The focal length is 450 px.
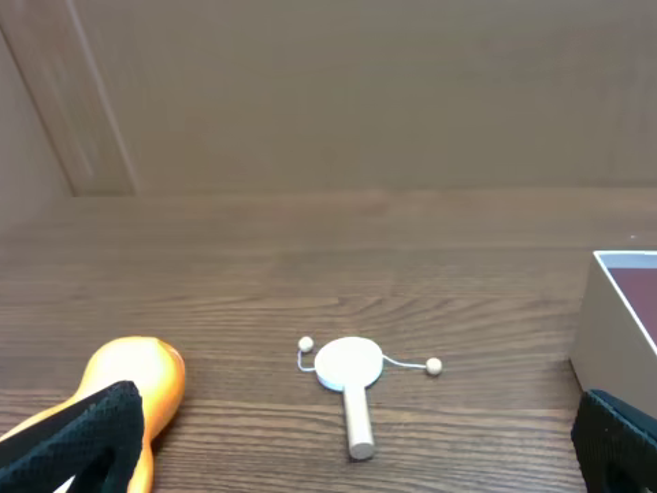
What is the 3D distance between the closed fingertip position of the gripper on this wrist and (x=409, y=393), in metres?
0.224

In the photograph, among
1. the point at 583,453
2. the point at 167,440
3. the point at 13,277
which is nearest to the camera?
the point at 583,453

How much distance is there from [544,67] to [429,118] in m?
0.139

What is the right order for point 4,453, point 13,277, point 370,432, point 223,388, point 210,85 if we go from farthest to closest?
1. point 210,85
2. point 13,277
3. point 223,388
4. point 370,432
5. point 4,453

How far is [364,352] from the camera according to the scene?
13.08 inches

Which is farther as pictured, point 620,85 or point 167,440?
point 620,85

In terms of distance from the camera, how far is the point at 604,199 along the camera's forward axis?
1.671 ft

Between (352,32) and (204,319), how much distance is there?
35.2cm

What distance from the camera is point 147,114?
1.996 ft

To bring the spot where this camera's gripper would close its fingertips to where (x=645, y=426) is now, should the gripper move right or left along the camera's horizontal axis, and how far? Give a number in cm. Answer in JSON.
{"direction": "right", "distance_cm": 4.8}

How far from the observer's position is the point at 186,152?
2.056ft

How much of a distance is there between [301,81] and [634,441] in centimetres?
53.4

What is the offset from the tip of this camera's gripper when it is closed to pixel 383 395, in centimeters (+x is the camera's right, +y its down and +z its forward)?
(3.3, 6.9, 21.1)

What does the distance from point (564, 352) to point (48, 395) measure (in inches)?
15.25

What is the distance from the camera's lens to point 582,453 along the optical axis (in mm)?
88

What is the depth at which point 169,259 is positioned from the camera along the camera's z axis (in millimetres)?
504

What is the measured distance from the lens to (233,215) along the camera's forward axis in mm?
584

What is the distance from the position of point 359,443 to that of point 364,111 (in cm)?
40.6

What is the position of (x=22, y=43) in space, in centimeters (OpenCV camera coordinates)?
(-38.7, -25.8, 59.0)

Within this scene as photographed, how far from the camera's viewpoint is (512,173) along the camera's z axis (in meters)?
0.552

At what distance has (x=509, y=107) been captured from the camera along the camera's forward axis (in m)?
0.512

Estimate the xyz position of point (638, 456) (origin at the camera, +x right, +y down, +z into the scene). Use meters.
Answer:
(0.052, 0.035, 0.070)

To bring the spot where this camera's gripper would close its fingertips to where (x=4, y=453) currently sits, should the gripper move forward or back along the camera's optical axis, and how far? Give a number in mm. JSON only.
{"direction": "back", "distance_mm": 28}

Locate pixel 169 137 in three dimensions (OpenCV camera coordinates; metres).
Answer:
(-0.215, -0.148, 0.620)

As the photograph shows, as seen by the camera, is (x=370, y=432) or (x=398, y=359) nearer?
(x=370, y=432)

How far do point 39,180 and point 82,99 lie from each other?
13.6 cm

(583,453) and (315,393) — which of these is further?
(315,393)
